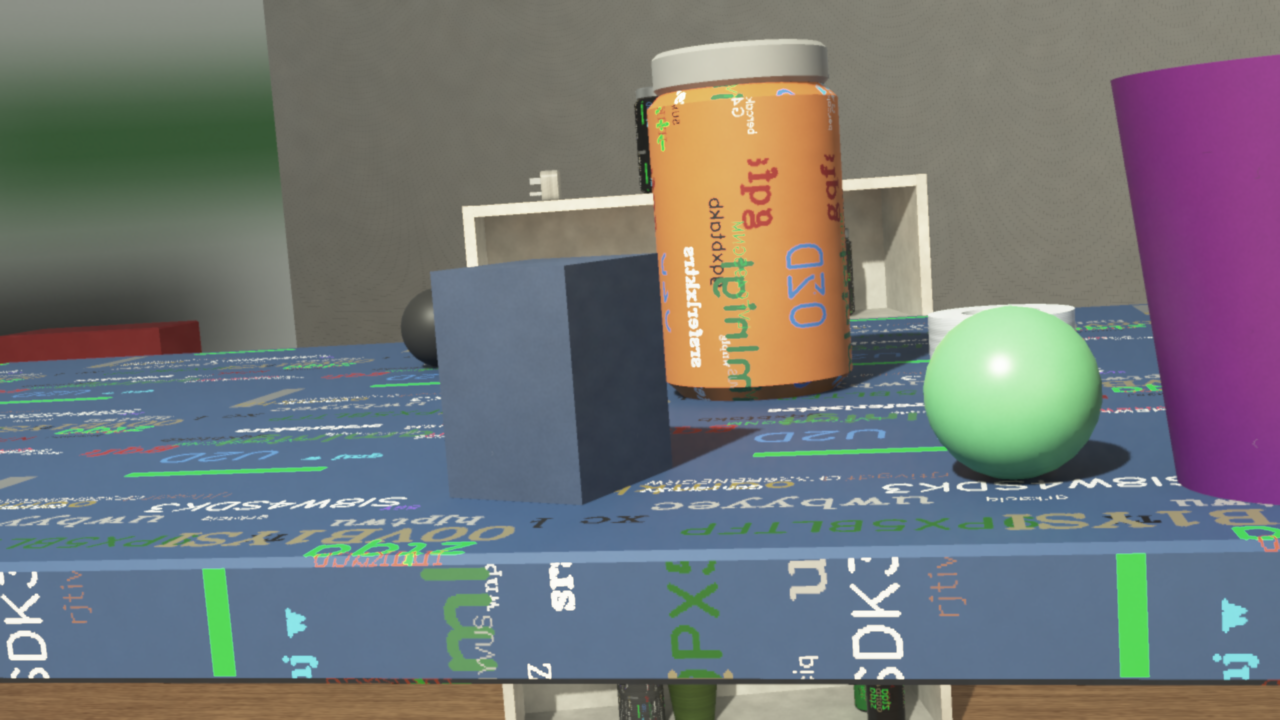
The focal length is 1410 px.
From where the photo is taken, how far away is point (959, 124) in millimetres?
3487

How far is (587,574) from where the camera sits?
0.31 metres

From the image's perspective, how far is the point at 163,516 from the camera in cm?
37.9

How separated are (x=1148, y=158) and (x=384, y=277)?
491.3 cm

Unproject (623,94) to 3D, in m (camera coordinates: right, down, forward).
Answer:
(-0.049, -0.794, 4.217)

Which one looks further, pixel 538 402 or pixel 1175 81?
pixel 538 402

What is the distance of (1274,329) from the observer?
29.6 cm

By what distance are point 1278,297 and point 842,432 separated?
161 millimetres

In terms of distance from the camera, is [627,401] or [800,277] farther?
[800,277]

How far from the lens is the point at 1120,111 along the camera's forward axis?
12.65 inches

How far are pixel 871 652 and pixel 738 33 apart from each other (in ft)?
12.28

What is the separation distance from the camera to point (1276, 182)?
0.947 feet

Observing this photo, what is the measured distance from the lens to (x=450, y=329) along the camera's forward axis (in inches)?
14.54

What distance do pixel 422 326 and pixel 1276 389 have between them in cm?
45.5

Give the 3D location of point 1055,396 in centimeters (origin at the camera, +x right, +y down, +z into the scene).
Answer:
(9.7, 0.9, 32.8)

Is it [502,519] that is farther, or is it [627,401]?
[627,401]

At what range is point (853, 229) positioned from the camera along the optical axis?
208.7 centimetres
